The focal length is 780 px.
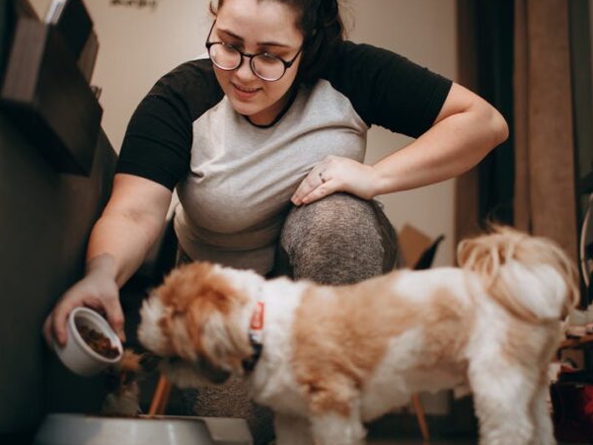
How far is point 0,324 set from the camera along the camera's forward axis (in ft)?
3.65

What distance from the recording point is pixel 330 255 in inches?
55.9

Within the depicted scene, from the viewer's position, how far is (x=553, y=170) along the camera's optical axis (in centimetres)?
313

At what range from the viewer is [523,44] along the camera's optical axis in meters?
3.47

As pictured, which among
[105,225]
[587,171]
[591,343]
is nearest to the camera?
[105,225]

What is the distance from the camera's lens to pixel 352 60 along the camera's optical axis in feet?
5.52

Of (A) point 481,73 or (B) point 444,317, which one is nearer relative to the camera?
(B) point 444,317

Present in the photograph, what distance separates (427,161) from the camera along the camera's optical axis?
1.58m

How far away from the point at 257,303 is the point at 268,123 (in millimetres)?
619

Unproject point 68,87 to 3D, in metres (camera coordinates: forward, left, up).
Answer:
(1.21, 0.36, 0.21)

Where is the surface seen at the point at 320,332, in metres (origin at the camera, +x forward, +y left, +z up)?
(1.09, -0.03, -0.15)

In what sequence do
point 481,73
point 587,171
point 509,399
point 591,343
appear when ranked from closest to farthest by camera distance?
point 509,399 → point 591,343 → point 587,171 → point 481,73

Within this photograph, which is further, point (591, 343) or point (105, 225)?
point (591, 343)

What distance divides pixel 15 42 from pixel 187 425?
2.04 ft

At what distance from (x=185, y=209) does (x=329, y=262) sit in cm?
43

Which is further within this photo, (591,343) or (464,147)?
(591,343)

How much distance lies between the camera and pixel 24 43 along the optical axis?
1.07m

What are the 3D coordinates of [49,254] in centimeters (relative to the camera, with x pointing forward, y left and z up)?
(131, 42, -5)

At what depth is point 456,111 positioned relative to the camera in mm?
1635

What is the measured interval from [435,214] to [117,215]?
10.4 feet

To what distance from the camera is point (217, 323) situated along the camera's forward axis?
108 cm

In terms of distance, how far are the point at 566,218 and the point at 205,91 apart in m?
1.87

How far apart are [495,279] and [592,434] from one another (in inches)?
56.1
